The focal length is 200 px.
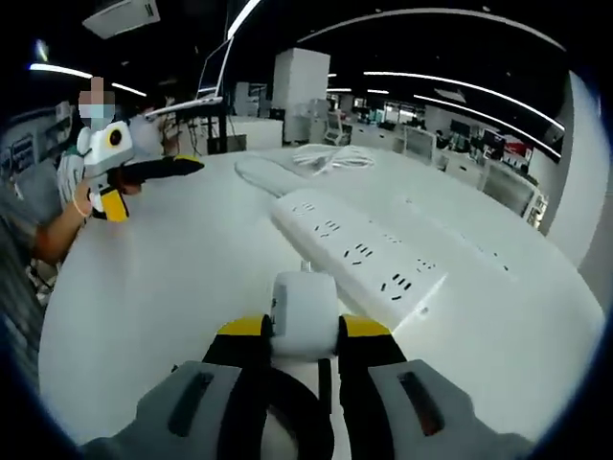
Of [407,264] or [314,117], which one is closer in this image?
[407,264]

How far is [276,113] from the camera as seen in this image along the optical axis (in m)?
4.227

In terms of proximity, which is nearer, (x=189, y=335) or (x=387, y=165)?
(x=189, y=335)

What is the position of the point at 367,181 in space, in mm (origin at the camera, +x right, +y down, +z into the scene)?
(138, -107, 428)

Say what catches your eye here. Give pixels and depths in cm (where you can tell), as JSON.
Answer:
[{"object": "white counter", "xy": [172, 278], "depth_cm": 16.4}, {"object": "black cable", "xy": [287, 407]}, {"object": "long white power strip", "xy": [356, 252], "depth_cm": 18.0}, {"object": "white charger", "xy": [305, 314], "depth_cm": 10.2}]

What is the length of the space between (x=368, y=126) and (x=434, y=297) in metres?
3.275

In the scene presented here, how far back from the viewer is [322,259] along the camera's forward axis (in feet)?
0.641

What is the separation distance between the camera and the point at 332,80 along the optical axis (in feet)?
14.349

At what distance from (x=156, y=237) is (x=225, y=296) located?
0.142m

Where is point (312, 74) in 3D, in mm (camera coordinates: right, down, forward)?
(168, -3471, 3549)

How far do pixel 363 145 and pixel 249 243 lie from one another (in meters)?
2.873

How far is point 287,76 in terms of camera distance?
3579mm

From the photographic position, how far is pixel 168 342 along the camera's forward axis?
0.357ft

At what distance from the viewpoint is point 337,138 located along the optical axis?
9.960ft

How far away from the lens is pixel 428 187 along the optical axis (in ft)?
1.545

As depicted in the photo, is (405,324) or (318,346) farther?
(405,324)

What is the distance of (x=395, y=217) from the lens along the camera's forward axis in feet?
0.984

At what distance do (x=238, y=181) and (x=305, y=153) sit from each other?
0.172 metres
